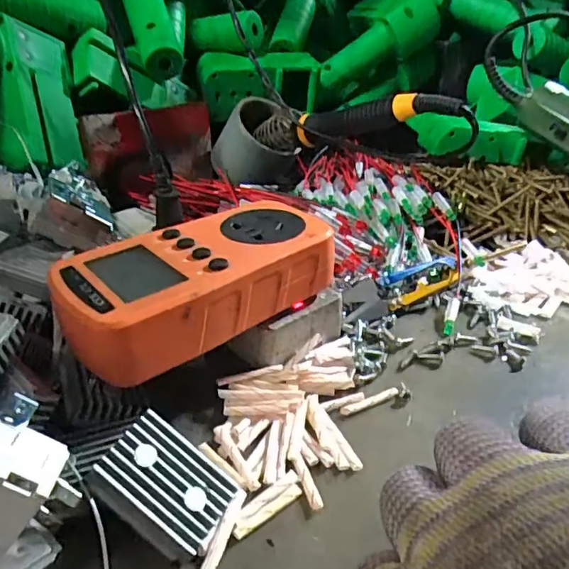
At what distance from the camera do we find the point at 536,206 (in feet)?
1.297

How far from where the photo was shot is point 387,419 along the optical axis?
0.780ft

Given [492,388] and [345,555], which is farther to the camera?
[492,388]

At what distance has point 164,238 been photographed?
247mm

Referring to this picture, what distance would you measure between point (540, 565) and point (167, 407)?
0.183 metres

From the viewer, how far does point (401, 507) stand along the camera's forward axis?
0.466 feet

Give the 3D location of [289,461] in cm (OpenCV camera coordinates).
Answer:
(0.2, 7.2, 21.2)

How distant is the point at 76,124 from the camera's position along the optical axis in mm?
381

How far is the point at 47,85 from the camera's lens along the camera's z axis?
36.6 centimetres

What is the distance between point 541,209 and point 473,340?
0.166m

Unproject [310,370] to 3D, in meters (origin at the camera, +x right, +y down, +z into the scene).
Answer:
(0.013, 0.042, 0.253)

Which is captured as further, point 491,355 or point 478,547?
point 491,355

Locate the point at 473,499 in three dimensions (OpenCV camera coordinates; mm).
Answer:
(48, 54, 130)

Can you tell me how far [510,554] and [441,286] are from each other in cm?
22.6

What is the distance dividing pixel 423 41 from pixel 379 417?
0.470m

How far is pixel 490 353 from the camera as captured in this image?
28.2 centimetres

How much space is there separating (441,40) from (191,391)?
49.7cm

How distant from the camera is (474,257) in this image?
0.342m

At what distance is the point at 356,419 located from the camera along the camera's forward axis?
237 millimetres

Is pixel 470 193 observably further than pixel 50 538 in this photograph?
Yes

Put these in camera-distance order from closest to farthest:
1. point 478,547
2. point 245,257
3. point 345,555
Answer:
point 478,547, point 345,555, point 245,257

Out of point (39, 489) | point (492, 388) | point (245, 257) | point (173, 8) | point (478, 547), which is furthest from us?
point (173, 8)
